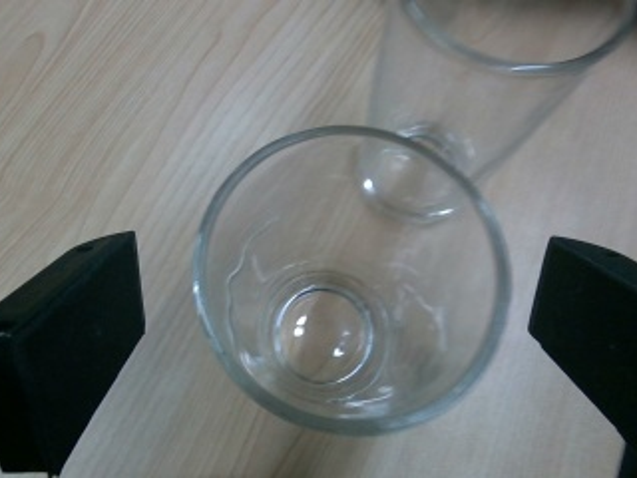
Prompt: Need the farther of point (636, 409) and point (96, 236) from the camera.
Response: Point (96, 236)

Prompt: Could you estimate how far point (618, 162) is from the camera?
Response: 22.3 cm

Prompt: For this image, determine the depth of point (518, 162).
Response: 22.1 cm

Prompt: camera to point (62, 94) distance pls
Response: 22.5 cm

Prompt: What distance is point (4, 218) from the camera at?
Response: 20.0 cm

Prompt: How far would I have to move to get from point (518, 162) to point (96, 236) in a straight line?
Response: 21.1 cm

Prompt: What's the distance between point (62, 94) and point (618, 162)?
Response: 29.2 cm

